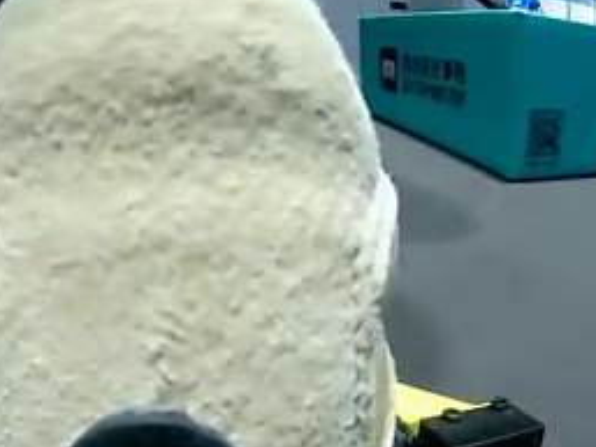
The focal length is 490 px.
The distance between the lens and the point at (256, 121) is 63 millimeters.
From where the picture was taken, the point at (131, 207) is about 58 millimeters away.
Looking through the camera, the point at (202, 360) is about 58 millimeters away.
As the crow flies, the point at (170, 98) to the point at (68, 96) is 13 millimeters.
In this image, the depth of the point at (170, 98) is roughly 59 millimeters.
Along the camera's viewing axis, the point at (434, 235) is 292 millimeters out.
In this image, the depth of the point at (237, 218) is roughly 61 millimeters.
